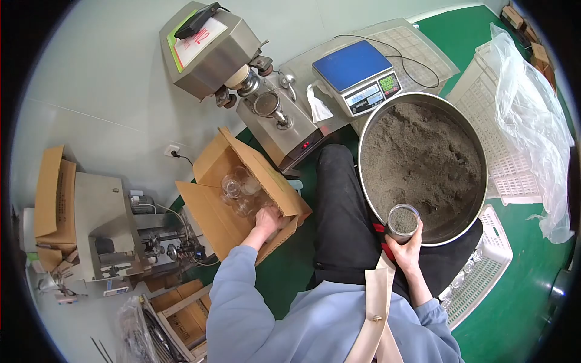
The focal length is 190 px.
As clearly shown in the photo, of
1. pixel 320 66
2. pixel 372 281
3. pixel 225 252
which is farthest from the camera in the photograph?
pixel 320 66

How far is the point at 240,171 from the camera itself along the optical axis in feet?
2.87

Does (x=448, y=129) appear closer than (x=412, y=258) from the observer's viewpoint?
No

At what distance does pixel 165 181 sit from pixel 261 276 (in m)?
1.01

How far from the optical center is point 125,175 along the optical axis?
89.0 centimetres

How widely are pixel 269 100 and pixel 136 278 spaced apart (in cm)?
105.1

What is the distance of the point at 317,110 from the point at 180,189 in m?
0.61

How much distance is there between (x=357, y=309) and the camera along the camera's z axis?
0.949ft

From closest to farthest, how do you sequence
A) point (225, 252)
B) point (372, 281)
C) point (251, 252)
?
1. point (372, 281)
2. point (251, 252)
3. point (225, 252)

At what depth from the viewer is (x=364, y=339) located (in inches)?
7.87

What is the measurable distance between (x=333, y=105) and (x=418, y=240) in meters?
0.59

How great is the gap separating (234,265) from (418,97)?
0.84 m

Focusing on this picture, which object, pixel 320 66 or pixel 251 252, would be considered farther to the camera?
pixel 320 66

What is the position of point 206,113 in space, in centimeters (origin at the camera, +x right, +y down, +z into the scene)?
(-53.0, -46.0, 97.7)

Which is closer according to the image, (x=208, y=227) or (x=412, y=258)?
(x=412, y=258)

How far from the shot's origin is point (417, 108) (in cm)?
56.7

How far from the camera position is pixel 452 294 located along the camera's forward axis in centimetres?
66.6

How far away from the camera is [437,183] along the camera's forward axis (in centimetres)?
59.7

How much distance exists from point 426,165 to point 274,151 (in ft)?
2.14

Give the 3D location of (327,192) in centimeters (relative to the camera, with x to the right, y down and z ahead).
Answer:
(9.0, 0.9, 50.0)

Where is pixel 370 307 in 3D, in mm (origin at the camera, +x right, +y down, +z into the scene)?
(148, 229, 287)

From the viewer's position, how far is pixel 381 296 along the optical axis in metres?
0.31

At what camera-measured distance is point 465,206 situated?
0.50 meters
